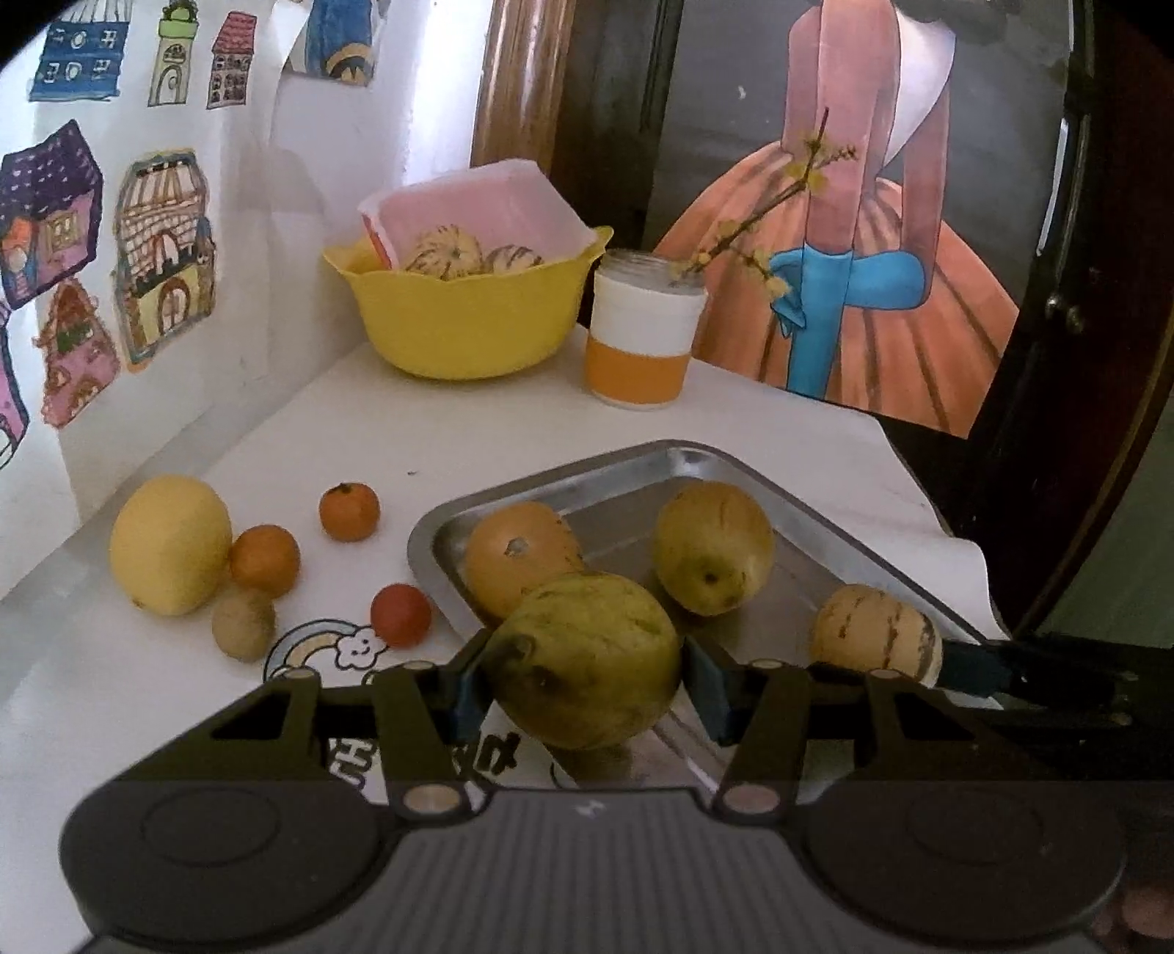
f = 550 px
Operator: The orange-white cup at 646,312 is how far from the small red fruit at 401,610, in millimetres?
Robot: The distance is about 257 millimetres.
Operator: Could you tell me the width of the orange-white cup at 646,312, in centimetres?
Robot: Somewhere near 7.5 centimetres.
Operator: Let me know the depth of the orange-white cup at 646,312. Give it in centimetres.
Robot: The depth is 35.0 centimetres.
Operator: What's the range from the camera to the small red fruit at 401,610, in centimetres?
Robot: Looks like 19.0 centimetres.
